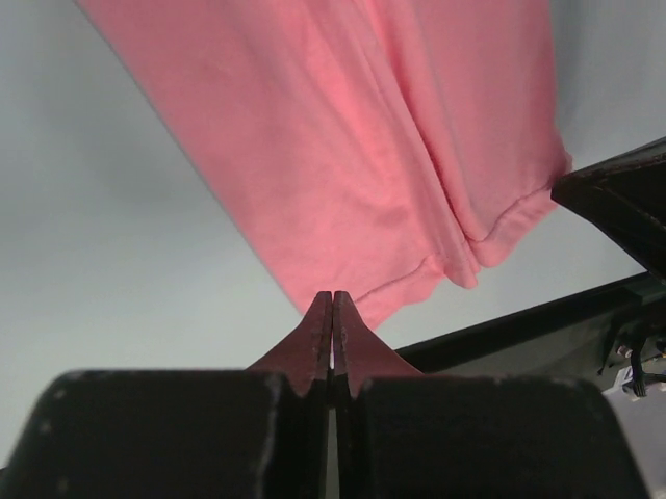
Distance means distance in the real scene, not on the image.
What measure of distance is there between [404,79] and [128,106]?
119mm

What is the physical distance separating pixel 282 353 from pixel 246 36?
0.128m

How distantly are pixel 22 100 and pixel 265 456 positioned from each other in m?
0.167

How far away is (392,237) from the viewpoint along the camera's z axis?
22.9 cm

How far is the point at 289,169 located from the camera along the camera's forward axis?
190 mm

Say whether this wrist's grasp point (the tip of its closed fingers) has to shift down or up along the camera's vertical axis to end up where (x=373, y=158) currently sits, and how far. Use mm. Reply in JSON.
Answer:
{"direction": "up", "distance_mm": 61}

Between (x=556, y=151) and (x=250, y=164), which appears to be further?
(x=556, y=151)

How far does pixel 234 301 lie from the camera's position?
8.44 inches

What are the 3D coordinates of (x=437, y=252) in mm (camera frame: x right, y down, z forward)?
(62, 3, 245)

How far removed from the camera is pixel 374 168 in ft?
0.669

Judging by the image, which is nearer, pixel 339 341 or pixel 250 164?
pixel 339 341

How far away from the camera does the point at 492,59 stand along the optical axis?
0.657 ft

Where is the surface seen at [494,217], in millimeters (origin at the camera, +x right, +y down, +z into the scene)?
(97, -18, 246)

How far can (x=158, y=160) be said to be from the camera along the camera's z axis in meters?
0.168

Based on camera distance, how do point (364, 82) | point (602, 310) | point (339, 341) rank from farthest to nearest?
point (602, 310), point (364, 82), point (339, 341)

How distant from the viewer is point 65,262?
0.173 metres

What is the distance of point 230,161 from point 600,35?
0.682 feet

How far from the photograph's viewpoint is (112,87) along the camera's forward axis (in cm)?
15.0

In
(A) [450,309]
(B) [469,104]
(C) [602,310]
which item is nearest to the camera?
(B) [469,104]

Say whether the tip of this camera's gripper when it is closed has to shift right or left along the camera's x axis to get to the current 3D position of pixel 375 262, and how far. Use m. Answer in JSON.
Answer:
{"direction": "right", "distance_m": 0.025}

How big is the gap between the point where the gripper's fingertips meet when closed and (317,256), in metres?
0.069

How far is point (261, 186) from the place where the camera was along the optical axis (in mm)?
189

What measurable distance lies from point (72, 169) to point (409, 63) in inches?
5.88

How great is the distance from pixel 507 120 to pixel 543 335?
20.1 cm

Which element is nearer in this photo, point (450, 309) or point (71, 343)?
point (71, 343)

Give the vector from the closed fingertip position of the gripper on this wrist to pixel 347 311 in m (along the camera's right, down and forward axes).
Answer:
(0.005, 0.002, -0.028)

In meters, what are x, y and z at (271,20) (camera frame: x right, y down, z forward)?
(-0.025, -0.088, 0.158)
